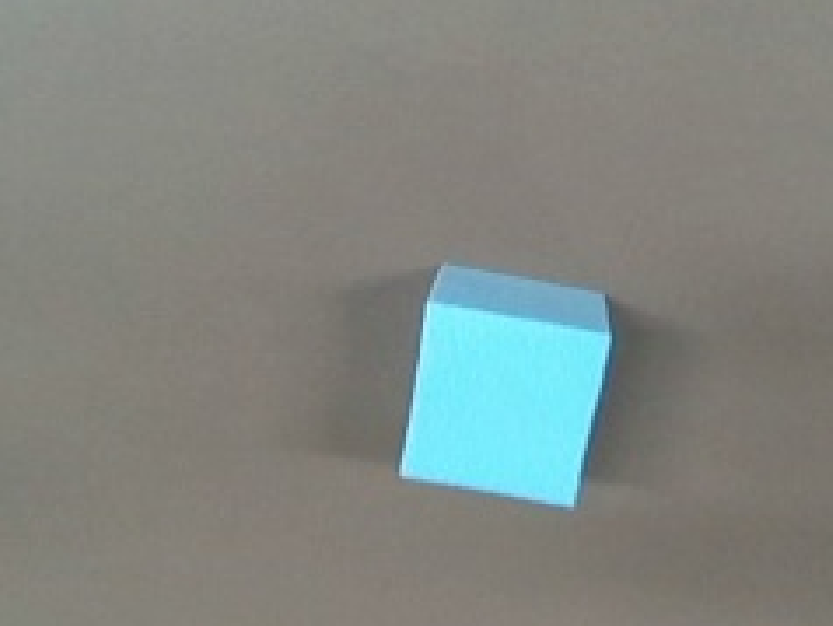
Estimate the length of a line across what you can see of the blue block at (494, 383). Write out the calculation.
True size ≈ 5.8 cm
Endpoints: (418, 369), (597, 402)
Size in the image = √((597 - 418)² + (402 - 369)²) = 182 px
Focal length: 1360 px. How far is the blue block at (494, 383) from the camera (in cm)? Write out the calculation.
Depth = focal length × true size / size in the image = 1360 × 5.8 / 182 = 43.3 cm
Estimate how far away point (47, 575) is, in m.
0.53
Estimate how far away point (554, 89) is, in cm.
46.8
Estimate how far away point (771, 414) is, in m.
0.50
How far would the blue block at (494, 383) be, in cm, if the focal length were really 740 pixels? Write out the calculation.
Depth = focal length × true size / size in the image = 740 × 5.8 / 182 = 23.6 cm
